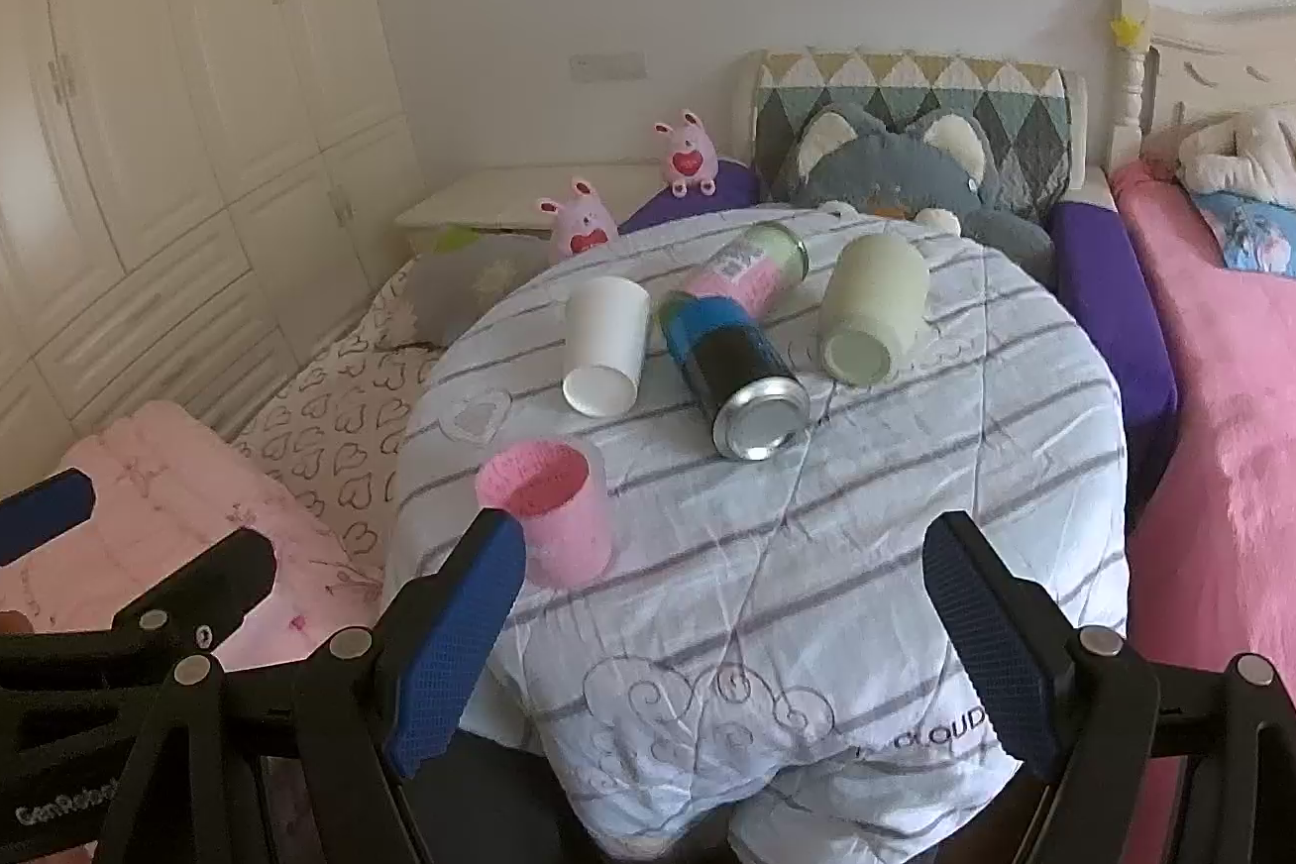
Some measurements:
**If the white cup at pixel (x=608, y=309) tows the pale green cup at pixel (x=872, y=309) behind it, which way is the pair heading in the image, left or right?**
Left.

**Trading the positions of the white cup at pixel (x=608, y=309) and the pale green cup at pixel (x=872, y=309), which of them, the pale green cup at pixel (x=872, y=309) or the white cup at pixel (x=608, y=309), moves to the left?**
The pale green cup.

